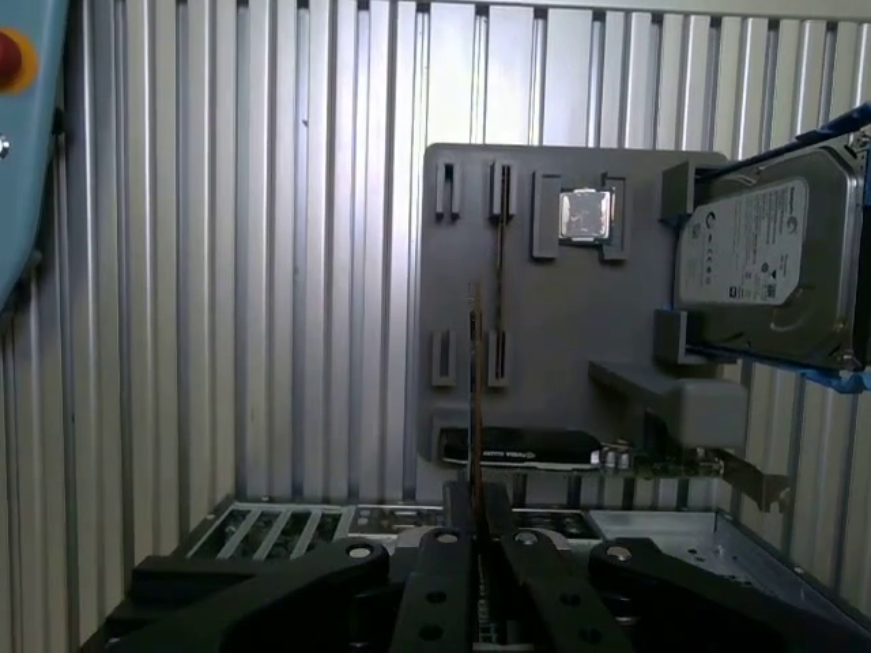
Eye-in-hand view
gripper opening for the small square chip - 34 mm
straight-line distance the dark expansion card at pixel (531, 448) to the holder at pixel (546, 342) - 89 mm
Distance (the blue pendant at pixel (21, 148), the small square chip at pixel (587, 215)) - 348 mm
